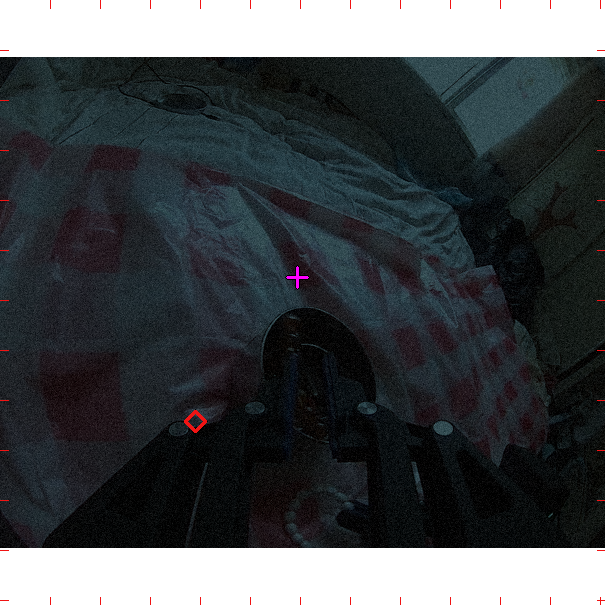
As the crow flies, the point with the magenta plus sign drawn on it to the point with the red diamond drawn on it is 168mm.
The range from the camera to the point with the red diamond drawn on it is 130mm.
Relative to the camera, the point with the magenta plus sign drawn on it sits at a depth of 252mm.
